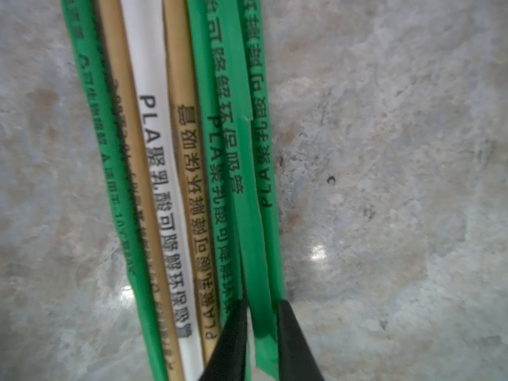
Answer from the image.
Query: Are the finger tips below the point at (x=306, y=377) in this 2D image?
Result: No.
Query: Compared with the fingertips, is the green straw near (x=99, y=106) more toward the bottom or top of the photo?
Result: Top.
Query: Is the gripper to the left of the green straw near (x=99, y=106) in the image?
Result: No.
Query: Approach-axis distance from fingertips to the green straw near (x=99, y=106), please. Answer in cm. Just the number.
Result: 1.4
